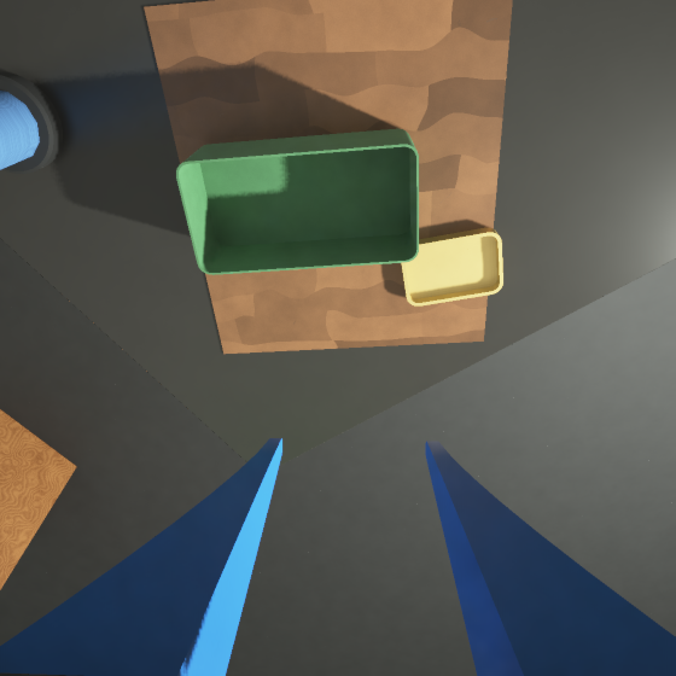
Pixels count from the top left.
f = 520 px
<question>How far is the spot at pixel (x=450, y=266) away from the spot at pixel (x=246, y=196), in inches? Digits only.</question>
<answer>9.1</answer>
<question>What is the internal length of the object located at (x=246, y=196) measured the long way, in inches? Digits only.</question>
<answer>8.3</answer>
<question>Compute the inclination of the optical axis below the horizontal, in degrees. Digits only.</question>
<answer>58</answer>
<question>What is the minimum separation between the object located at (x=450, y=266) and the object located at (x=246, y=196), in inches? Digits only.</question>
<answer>0.4</answer>
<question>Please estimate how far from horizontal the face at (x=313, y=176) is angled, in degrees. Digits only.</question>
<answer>0</answer>
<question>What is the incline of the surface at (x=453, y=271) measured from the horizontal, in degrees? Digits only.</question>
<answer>0</answer>
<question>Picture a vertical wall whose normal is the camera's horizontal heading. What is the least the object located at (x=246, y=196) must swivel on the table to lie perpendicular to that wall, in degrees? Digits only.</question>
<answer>83</answer>
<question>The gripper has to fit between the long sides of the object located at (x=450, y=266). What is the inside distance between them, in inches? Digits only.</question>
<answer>2.6</answer>
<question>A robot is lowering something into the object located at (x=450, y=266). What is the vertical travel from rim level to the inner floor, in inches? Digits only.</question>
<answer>0.4</answer>
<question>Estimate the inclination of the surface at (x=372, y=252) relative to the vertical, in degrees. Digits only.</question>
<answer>0</answer>
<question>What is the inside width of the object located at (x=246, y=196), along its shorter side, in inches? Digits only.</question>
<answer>4.1</answer>
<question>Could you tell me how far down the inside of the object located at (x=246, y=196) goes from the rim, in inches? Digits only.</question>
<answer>2.8</answer>
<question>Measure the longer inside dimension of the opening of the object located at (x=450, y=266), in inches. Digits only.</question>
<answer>3.9</answer>
